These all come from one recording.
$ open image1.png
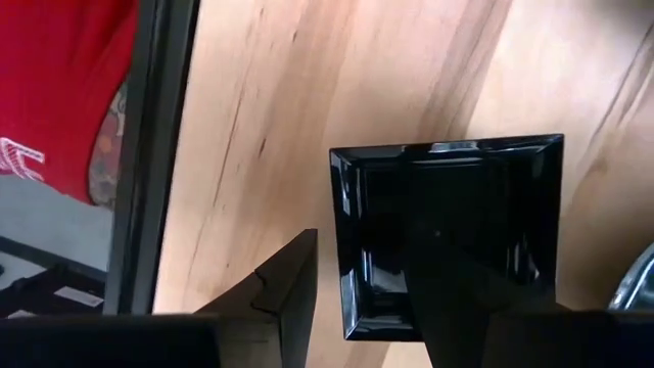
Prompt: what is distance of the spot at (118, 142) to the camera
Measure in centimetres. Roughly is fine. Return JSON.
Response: {"value_cm": 27}

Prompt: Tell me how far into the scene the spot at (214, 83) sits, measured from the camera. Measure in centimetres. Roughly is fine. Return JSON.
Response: {"value_cm": 11}

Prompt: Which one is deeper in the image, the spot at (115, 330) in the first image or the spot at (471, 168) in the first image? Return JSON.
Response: {"value": "spot at (471, 168) in the first image"}

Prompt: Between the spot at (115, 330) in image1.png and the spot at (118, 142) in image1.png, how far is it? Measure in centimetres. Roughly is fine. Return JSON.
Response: {"value_cm": 29}

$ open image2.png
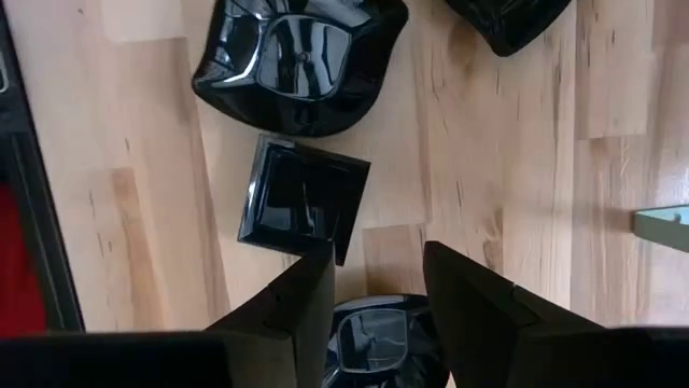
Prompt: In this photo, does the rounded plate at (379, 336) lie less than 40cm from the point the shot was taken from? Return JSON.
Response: {"value": true}

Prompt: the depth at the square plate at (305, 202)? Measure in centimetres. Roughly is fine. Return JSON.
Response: {"value_cm": 20}

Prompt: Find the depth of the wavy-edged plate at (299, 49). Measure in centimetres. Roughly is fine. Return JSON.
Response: {"value_cm": 17}

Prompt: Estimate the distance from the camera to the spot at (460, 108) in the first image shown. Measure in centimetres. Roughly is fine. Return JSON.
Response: {"value_cm": 10}

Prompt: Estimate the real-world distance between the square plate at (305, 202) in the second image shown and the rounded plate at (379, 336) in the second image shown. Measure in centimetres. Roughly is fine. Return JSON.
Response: {"value_cm": 9}

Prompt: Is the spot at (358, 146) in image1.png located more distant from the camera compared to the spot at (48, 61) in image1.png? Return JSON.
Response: {"value": false}

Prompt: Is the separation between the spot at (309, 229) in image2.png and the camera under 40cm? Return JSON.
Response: {"value": true}

